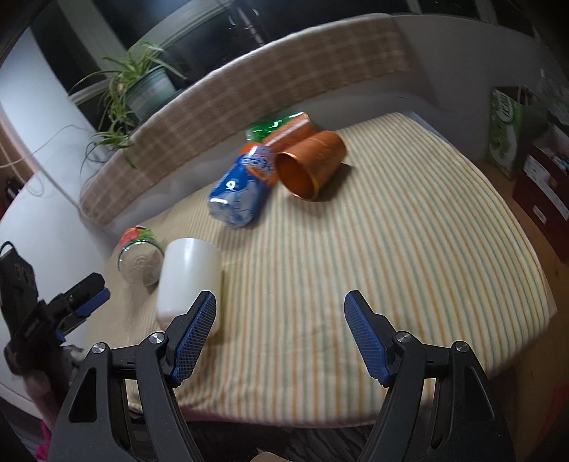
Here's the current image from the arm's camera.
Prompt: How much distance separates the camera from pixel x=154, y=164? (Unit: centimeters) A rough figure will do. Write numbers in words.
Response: Forty-two centimetres

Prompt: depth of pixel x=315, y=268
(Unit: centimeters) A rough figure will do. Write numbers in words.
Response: Twenty-two centimetres

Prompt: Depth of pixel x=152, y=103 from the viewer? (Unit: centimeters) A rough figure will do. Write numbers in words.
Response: Forty-one centimetres

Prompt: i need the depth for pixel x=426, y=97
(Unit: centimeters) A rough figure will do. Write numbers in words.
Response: Thirty-two centimetres

